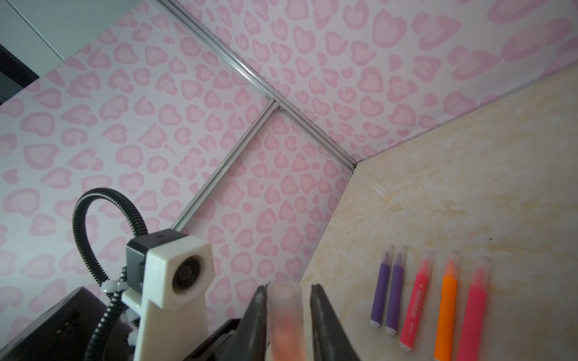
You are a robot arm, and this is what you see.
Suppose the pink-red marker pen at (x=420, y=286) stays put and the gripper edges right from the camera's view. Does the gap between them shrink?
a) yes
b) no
a
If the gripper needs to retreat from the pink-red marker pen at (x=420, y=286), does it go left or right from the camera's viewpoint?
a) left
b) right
a
